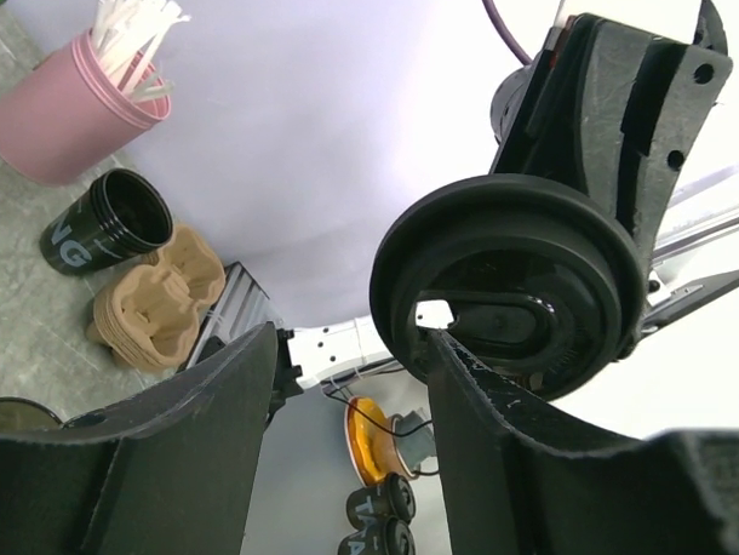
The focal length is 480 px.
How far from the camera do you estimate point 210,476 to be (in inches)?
3.59

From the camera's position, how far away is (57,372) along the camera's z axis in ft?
1.47

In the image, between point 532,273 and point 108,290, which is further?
point 108,290

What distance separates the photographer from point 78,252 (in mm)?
472

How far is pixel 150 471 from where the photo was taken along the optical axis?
66mm

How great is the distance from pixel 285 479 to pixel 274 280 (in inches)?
13.28

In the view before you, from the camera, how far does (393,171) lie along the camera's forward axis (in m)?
0.74

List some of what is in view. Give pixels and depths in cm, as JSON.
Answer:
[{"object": "lid", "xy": [509, 284], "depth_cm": 13.9}]

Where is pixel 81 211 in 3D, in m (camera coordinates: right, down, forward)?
(-0.280, -0.064, 0.456)

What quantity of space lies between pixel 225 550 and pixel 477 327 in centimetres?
9.2

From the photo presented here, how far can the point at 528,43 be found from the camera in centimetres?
63.5

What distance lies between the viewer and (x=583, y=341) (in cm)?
14.2

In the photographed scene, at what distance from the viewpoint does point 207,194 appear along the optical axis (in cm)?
77.0

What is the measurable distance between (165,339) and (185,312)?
4.5cm

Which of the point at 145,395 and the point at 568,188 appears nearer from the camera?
the point at 145,395

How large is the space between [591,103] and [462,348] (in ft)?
0.38

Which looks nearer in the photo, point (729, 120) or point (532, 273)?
point (532, 273)

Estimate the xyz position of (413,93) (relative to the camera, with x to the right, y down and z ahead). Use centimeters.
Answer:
(6.4, -26.4, 68.2)
